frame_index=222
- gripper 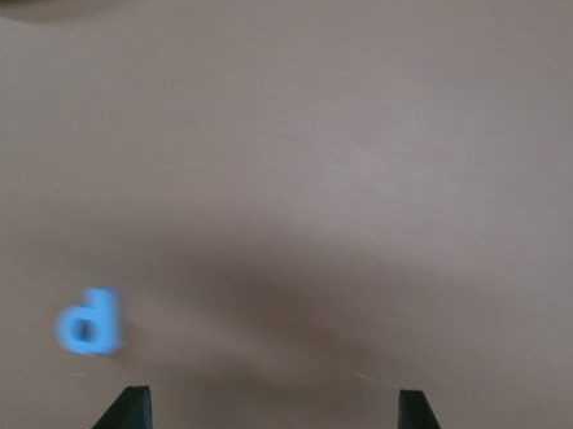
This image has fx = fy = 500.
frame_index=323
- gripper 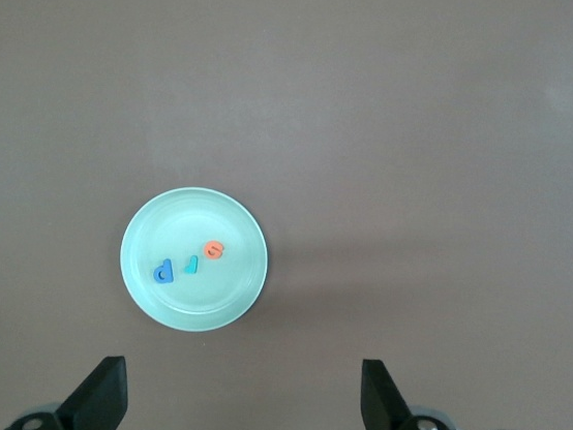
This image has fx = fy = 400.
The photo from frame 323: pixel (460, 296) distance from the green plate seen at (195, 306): 38.0 centimeters
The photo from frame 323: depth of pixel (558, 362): 59.3 centimeters
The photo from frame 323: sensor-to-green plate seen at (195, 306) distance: 56.2 centimeters
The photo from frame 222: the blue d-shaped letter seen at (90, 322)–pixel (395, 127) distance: 18.5 centimeters
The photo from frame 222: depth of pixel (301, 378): 25.2 centimeters
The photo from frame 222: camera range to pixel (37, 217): 26.7 centimeters
